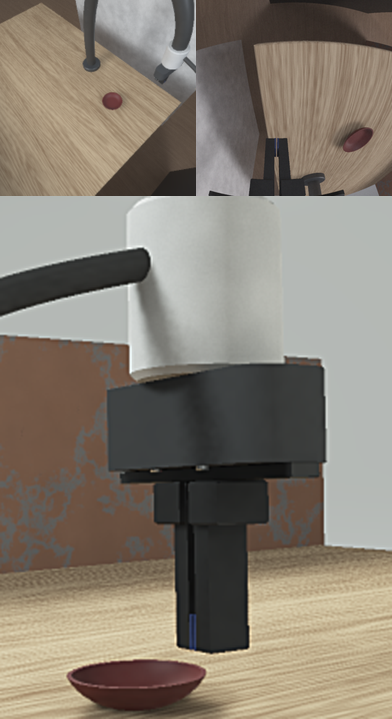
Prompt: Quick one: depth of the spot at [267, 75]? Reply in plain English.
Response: The spot at [267, 75] has a depth from the camera of 16.7 cm.

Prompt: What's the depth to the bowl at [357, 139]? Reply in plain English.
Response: The distance between the lens and the bowl at [357, 139] is 27.0 cm.

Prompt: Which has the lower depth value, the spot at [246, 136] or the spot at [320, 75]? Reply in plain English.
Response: Looking at the spot at [246, 136] and the spot at [320, 75], the camera sits closer to the spot at [320, 75].

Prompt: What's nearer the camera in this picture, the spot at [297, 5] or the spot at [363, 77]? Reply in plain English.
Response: Of the spot at [363, 77] and the spot at [297, 5], the one nearer the lens is the spot at [363, 77].

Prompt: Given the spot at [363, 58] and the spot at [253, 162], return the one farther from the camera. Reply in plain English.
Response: Checking the spot at [363, 58] against the spot at [253, 162], the farther from the camera turns out to be the spot at [253, 162].

